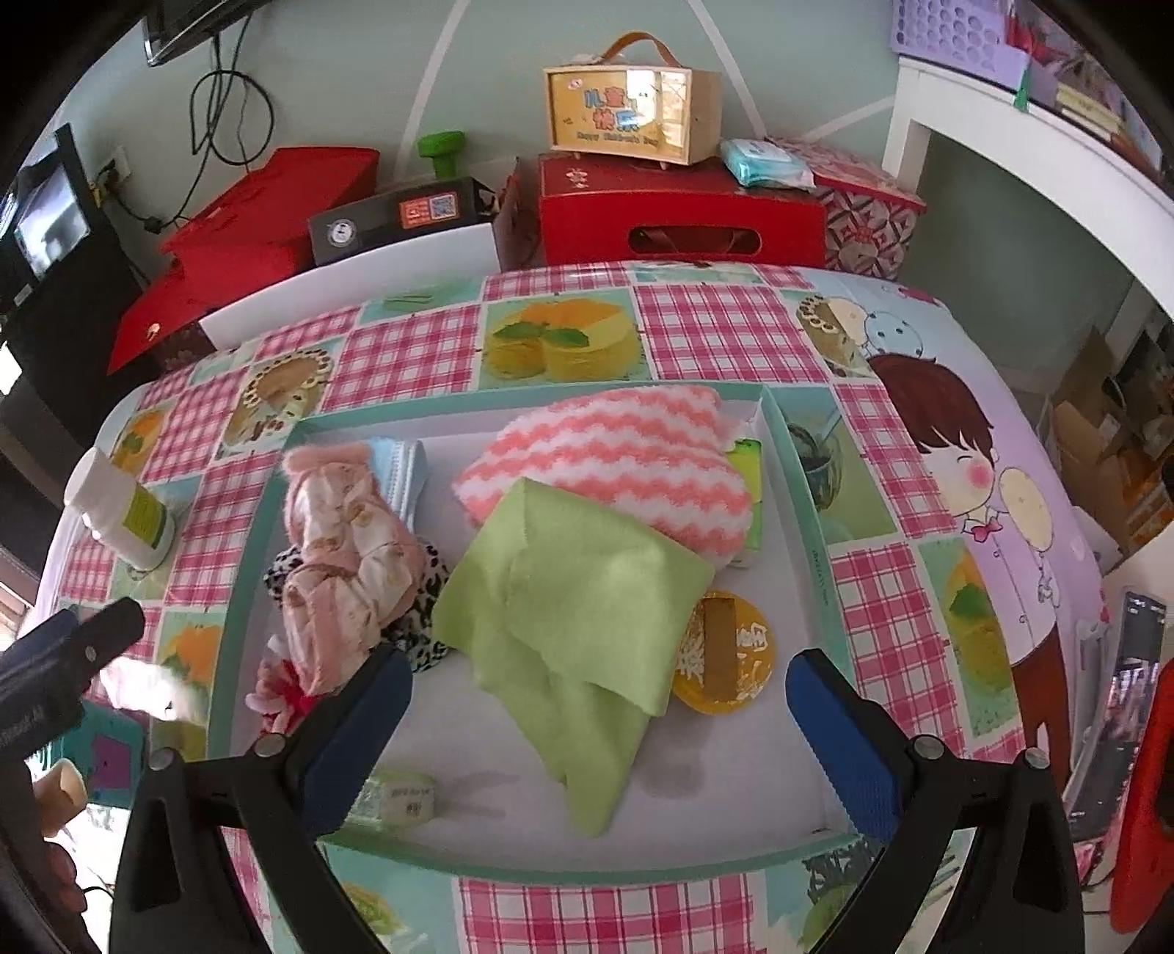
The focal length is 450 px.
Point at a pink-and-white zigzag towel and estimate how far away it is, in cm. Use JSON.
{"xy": [646, 452], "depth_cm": 17.4}
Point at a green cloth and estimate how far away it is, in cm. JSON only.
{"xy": [569, 604], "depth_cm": 15.7}
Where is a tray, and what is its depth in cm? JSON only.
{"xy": [723, 793], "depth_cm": 15.3}
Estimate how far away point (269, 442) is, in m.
0.273
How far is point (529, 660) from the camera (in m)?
0.170
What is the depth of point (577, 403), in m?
0.191
